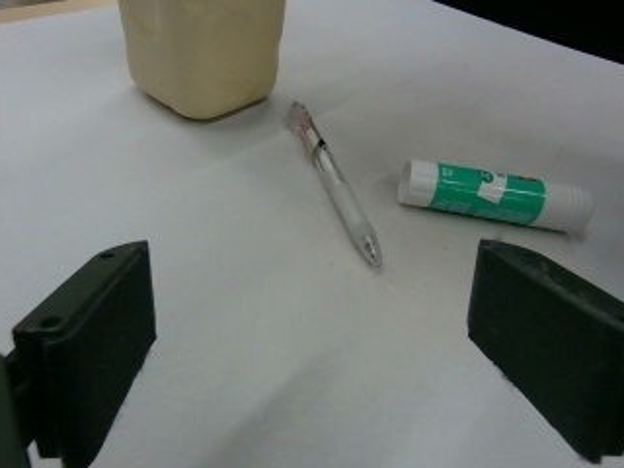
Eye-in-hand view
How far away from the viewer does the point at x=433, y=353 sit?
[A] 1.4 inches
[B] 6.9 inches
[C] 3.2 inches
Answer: B
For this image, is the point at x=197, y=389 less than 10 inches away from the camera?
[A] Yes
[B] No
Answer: A
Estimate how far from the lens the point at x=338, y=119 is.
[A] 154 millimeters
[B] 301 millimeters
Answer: B
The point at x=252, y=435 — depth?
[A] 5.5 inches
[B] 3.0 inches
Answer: A
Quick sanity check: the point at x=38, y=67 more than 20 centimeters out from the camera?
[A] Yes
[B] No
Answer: A
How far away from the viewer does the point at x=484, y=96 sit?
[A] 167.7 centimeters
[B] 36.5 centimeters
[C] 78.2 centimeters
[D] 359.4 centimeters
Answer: B
